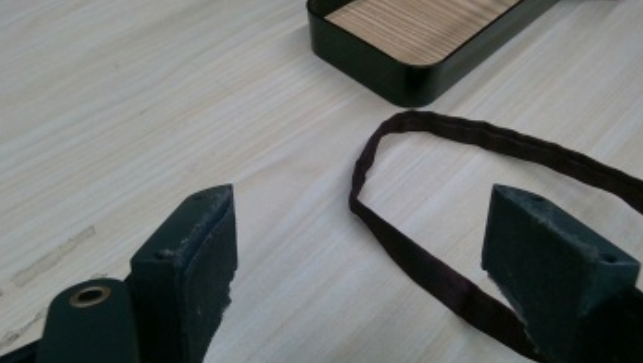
please estimate depth for the spot at pixel (395, 236)
Use cm. Round it.
=> about 18 centimeters
Find the strap. Give the pixel, then the depth in cm.
=> (416, 262), 17 centimeters
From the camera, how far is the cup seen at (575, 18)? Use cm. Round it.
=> cup not found
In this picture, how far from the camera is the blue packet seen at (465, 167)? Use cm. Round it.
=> blue packet not found
